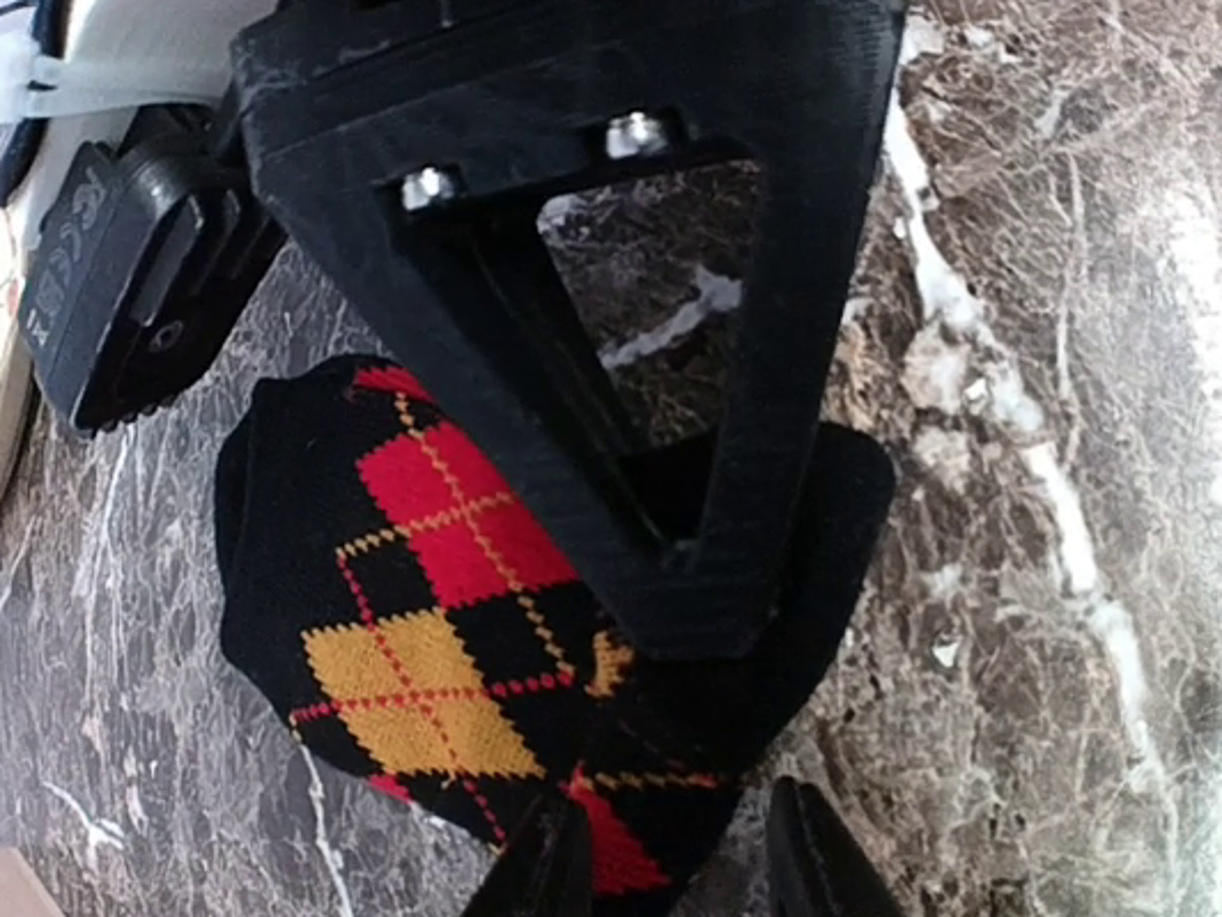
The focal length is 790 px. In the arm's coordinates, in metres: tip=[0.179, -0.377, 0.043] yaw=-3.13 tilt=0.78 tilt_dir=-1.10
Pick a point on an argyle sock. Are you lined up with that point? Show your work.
Argyle sock: pixel (416, 628)
Where the gripper would land, going straight down: (717, 790)
Error right in the picture ≈ -0.064 m
Error up in the picture ≈ 0.023 m
Picture right, in the arm's axes = (cos(yaw), sin(yaw)) = (cos(-3.13), sin(-3.13)) = (-1.000, -0.012)
Picture up, in the arm's axes = (-sin(yaw), cos(yaw)) = (0.012, -1.000)
Move = error right × picture right + error up × picture up = -0.064 × (-1.000, -0.012) + 0.023 × (0.012, -1.000) = (0.064, -0.022) m
Target = tip + move = (0.179, -0.377) + (0.064, -0.022) = (0.243, -0.399) m
Distance to move = √(0.064² + (-0.022)²) = 0.068 m
Lined up (within 0.02 m)? 0.068 ≥ 0.02, so no
